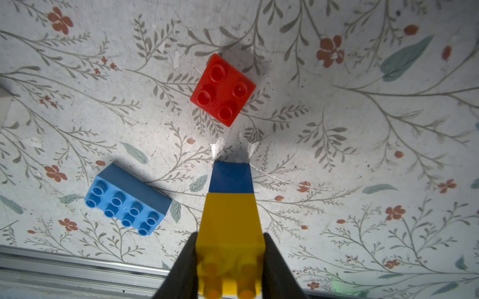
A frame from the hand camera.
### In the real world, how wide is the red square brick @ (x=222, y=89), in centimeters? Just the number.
3.1

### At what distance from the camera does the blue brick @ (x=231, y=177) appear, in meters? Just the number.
0.128

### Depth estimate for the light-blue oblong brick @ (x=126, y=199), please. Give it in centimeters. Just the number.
14.3

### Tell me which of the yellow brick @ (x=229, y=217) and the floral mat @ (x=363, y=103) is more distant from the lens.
floral mat

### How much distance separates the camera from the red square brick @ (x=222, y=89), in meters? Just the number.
0.107

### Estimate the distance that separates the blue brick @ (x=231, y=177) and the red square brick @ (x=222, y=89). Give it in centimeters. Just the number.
6.0

